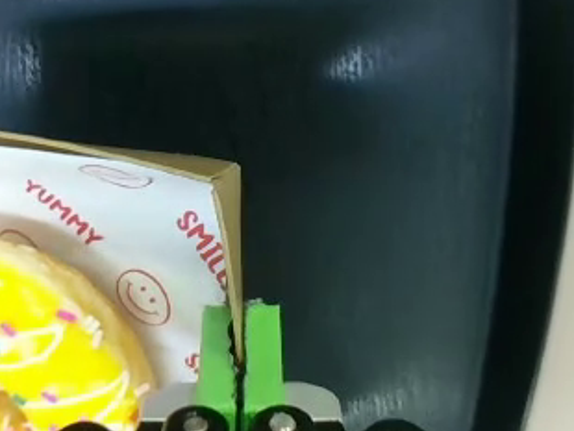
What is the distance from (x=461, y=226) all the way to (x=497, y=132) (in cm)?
4.3

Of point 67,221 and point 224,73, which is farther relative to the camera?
point 224,73

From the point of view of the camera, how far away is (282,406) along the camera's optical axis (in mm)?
108

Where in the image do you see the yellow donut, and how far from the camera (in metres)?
(4, 356), 0.158 metres

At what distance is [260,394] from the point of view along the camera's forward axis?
0.11 m

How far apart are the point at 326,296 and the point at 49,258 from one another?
15.9cm

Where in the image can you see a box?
[32, 187]

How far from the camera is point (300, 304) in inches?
11.59

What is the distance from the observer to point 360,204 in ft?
0.91

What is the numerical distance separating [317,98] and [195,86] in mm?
48

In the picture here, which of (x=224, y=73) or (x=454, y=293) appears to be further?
(x=454, y=293)

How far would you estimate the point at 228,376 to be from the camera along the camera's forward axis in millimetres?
121

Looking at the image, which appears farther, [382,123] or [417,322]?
[417,322]

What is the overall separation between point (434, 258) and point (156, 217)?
0.547 feet

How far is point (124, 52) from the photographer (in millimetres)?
249

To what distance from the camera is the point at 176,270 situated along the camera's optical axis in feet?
0.51

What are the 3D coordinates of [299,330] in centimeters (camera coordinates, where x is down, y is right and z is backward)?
(5.2, 0.6, -30.0)

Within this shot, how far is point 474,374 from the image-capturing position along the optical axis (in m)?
0.31

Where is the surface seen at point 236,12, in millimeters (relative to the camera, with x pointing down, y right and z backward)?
(-77, -19, -245)
